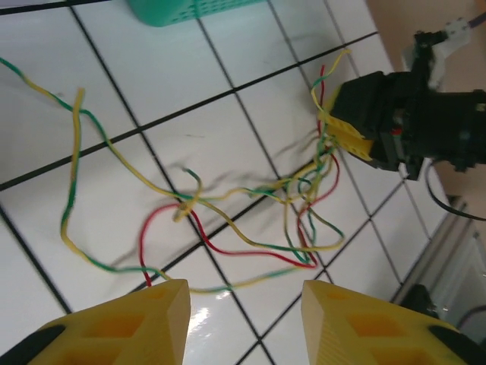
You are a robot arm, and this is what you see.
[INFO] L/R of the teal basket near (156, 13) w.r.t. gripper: left
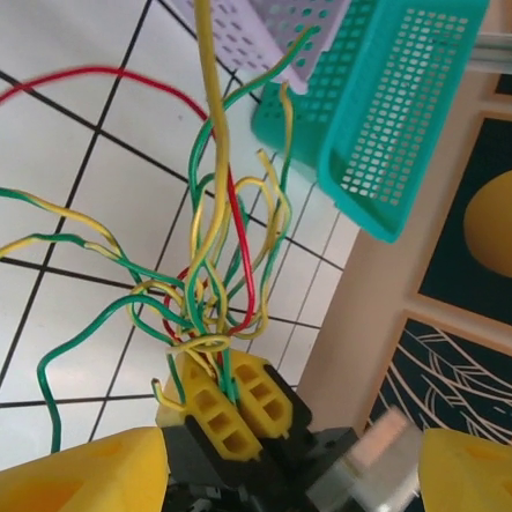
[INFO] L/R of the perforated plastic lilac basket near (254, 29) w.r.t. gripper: left
